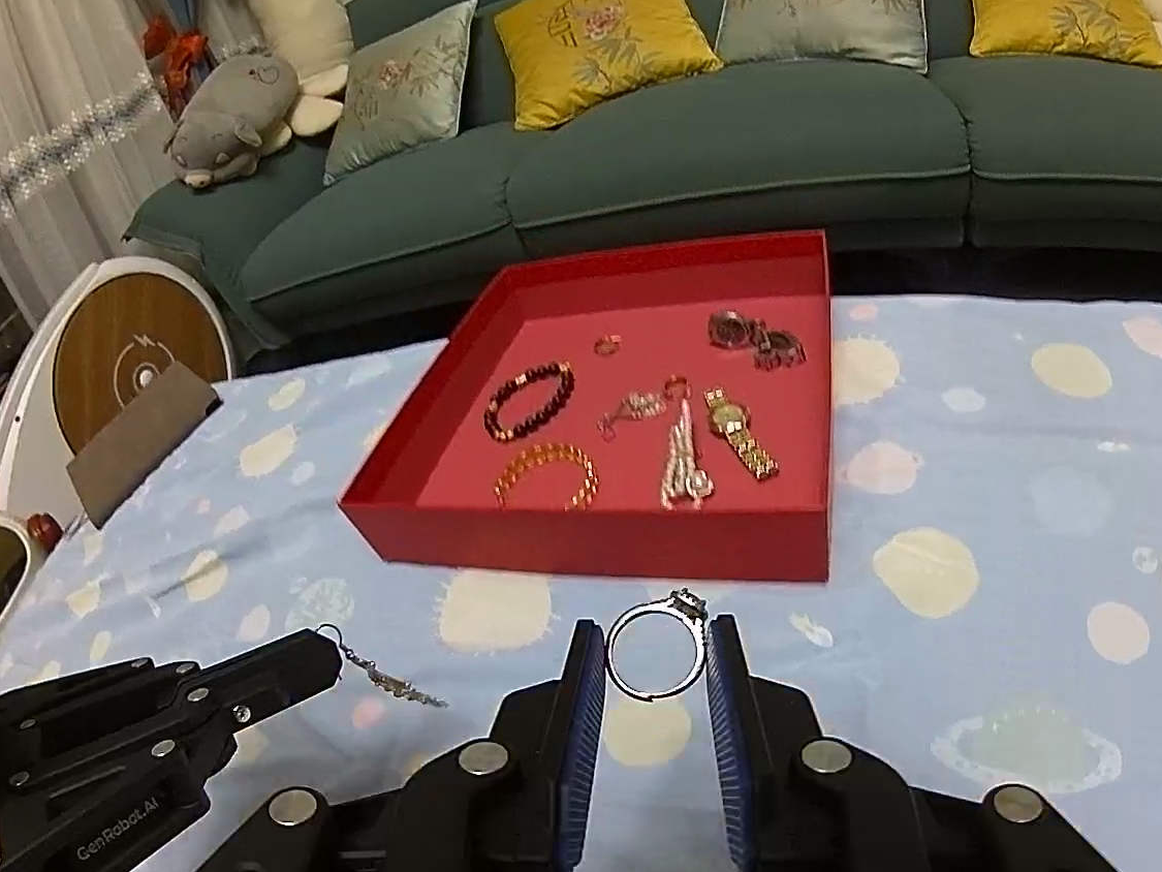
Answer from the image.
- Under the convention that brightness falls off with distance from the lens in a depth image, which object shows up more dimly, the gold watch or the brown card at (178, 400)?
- the brown card
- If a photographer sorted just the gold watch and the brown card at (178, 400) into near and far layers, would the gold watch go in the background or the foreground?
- the foreground
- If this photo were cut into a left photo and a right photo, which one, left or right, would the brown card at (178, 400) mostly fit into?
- left
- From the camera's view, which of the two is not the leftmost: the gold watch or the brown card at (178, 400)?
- the gold watch
